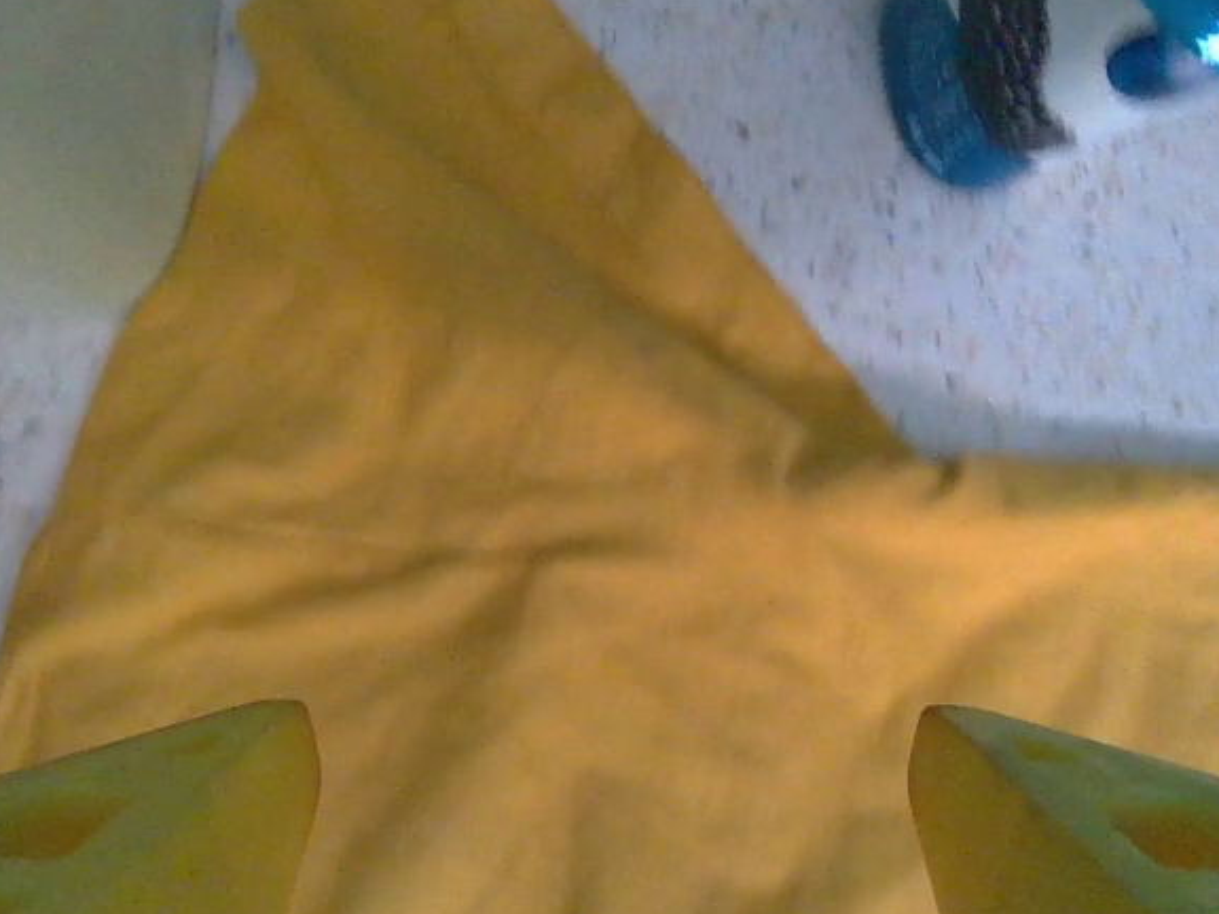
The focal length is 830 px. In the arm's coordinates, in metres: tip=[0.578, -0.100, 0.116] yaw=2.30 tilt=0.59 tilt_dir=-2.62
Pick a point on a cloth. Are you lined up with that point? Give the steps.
Cloth: at (610, 754)
Where the gripper would land: (553, 641)
Offset right in the picture ≈ 0.013 m
Offset up in the picture ≈ -0.025 m
Picture right, in the arm's axes = (cos(yaw), sin(yaw)) = (cos(2.30), sin(2.30)) = (-0.666, 0.746)
Picture up, in the arm's axes = (-sin(yaw), cos(yaw)) = (-0.746, -0.666)
Move = offset right · picture right + offset up · picture up = 0.013 · (-0.666, 0.746) + (-0.025) · (-0.746, -0.666) = (0.010, 0.026) m
Goal = tip + move = (0.578, -0.100) + (0.010, 0.026) = (0.588, -0.074) m
Distance to move = √(0.010² + 0.026²) = 0.028 m
Lined up (within 0.02 m)? 0.028 ≥ 0.02, so no
